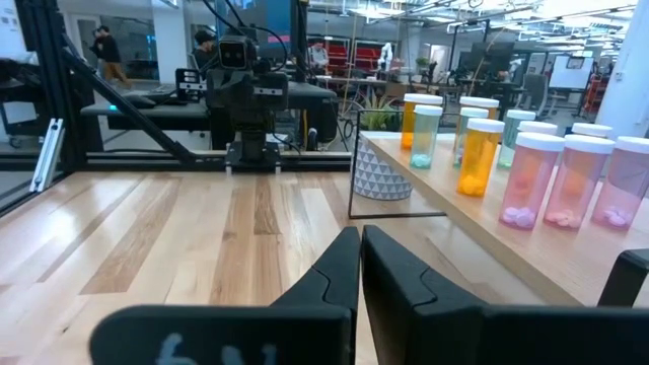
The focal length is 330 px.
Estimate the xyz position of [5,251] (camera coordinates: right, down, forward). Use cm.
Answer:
(-40.1, 8.4, 40.3)

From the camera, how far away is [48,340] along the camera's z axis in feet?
0.939

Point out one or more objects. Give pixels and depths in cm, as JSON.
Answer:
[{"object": "pink bottles", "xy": [573, 183], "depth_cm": 21.4}]

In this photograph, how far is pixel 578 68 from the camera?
4.408 meters

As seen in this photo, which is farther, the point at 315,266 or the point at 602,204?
the point at 602,204

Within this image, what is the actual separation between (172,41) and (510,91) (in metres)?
4.490

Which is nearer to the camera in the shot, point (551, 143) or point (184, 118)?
point (551, 143)

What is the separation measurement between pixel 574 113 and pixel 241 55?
18.720 ft

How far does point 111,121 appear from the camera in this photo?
0.993 m

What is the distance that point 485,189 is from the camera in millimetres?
271

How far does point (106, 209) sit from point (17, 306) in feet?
0.736

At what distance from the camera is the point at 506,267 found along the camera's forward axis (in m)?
0.199

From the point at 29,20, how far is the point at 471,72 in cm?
487.7

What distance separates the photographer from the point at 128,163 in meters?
0.692

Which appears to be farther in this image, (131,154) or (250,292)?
(131,154)

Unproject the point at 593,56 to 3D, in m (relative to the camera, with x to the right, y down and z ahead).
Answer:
(3.570, -1.726, 4.400)

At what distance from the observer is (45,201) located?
1.761 ft

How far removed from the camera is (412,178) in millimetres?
325
